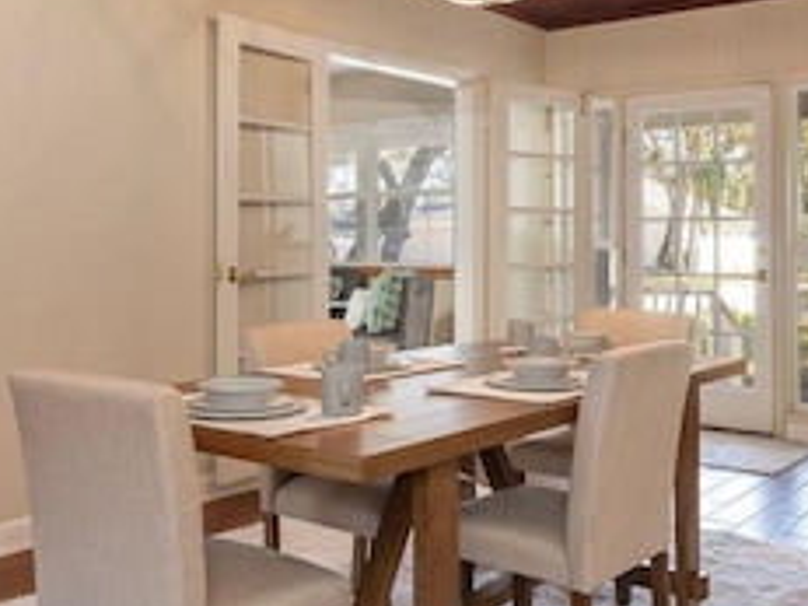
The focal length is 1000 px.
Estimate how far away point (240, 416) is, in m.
1.999
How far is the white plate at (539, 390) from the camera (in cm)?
235.9
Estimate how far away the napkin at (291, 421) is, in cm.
193.1
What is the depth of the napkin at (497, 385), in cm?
231.2
